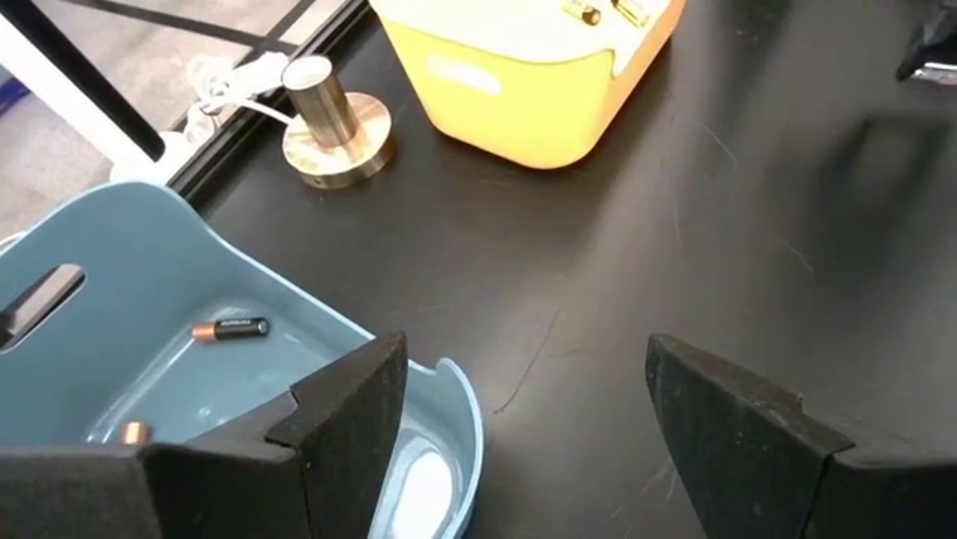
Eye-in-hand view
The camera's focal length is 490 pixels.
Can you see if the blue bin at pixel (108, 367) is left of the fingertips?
yes
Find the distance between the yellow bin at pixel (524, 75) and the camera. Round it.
around 0.34m
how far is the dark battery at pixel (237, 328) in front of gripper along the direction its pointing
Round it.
around 0.22m
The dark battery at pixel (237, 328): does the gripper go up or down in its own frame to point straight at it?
down
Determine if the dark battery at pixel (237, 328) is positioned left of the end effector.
yes
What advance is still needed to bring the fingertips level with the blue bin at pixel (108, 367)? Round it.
around 0.19m
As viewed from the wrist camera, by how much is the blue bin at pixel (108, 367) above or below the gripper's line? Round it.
down by 0.12m
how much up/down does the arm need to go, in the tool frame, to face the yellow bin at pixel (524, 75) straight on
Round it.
up by 0.07m
